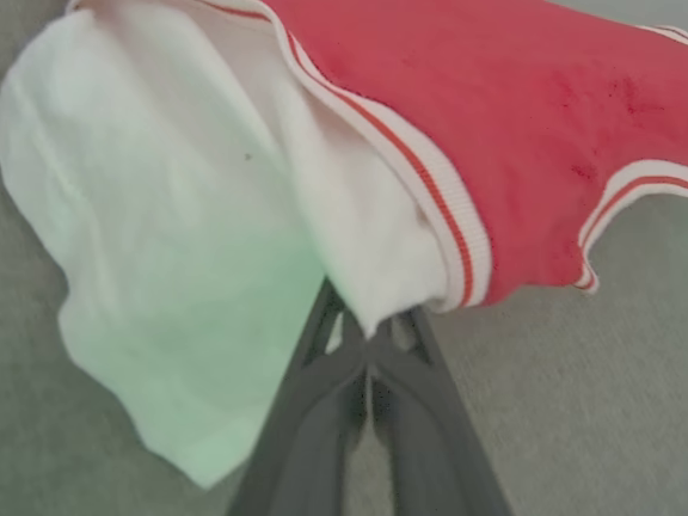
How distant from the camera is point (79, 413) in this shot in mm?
165

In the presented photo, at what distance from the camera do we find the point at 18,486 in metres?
0.153

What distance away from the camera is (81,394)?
0.167 meters

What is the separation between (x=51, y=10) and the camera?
0.212 m

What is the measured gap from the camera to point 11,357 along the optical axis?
163 mm
